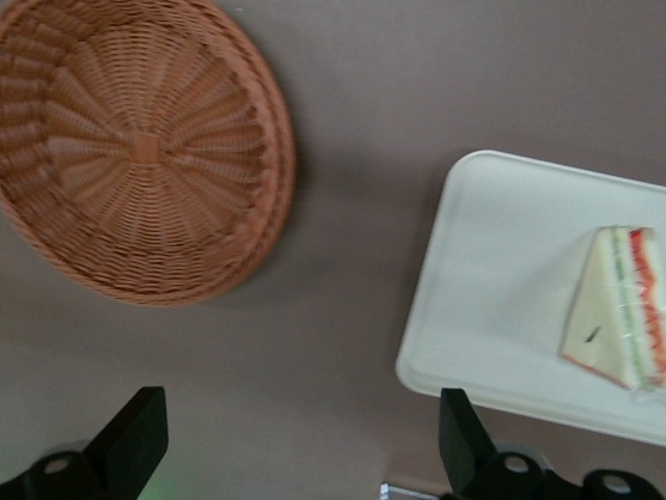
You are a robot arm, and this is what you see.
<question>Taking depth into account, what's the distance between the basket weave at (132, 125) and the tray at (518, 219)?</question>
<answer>Close to 375mm.</answer>
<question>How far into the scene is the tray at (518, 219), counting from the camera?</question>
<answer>439mm, roughly.</answer>
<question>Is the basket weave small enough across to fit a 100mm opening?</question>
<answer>Nope</answer>
